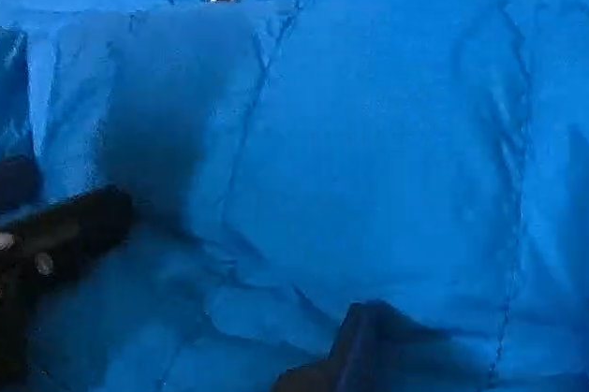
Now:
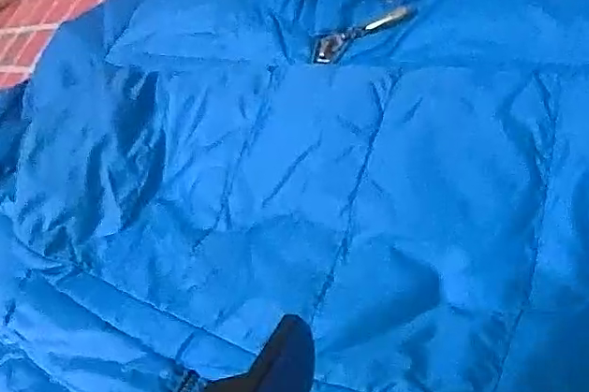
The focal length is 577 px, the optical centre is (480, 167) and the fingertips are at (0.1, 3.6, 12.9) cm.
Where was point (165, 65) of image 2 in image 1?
[40, 21]
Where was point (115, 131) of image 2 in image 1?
out of view
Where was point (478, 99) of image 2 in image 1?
[417, 38]
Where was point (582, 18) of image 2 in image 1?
out of view
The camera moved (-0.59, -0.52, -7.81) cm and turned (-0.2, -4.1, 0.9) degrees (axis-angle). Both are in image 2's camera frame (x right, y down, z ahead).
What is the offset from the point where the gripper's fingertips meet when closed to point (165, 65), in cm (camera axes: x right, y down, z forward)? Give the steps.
Same point in image 1: (40, 21)
Lens distortion: too large to triangulate
Depth ≈ 28.5 cm
Right of the camera ≈ -17.7 cm
Down from the camera ≈ -5.8 cm
Offset = (right, down, depth) − fingertips = (-17.7, -5.8, 28.5) − (0.1, 3.6, 12.9) = (-17.8, -9.4, 15.6) cm
Between the fingers? no
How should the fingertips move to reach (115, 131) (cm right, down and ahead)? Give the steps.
Same point in image 1: out of view, so can't triangulate
Depth ≈ 25.3 cm
Right of the camera ≈ -18.8 cm
Down from the camera ≈ -1.9 cm
Offset = (right, down, depth) − fingertips = (-18.8, -1.9, 25.3) − (0.1, 3.6, 12.9) = (-18.9, -5.5, 12.4) cm
Between the fingers? no
